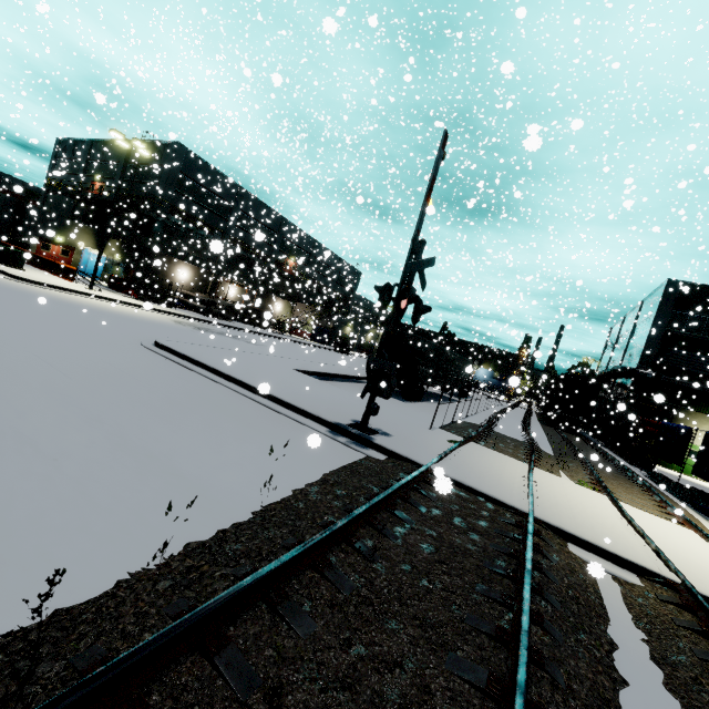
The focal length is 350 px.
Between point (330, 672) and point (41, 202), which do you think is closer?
point (330, 672)

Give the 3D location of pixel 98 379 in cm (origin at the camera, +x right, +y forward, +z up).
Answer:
(-547, 755, -53)

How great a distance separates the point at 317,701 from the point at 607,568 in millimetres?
5949

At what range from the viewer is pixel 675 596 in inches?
224

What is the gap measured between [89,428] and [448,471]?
6756mm

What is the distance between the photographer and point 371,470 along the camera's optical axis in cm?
707

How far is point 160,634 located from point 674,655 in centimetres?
572

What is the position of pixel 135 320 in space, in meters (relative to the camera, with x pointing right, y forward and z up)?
(-11.02, 17.86, 1.70)

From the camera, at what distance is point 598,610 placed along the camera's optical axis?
471 cm

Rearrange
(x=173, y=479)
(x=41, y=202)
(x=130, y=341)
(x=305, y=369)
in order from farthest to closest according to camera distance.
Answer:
(x=41, y=202)
(x=305, y=369)
(x=130, y=341)
(x=173, y=479)

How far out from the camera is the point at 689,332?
94.7 ft

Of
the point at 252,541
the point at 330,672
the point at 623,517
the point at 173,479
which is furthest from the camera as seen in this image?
the point at 623,517

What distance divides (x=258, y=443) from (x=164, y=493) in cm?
258

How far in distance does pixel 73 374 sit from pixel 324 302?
55.6 m

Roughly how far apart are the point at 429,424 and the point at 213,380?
25.3ft

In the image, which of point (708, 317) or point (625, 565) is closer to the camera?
point (625, 565)

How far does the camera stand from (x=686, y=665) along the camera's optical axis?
4.09 metres

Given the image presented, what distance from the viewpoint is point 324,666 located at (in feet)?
8.72

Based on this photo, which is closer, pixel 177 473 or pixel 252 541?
pixel 252 541

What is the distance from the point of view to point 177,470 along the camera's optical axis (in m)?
4.91

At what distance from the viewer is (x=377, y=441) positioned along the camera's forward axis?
8531 mm

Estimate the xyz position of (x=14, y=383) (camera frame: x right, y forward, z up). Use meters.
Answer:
(-5.80, 6.05, -0.50)

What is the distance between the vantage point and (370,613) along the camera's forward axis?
131 inches
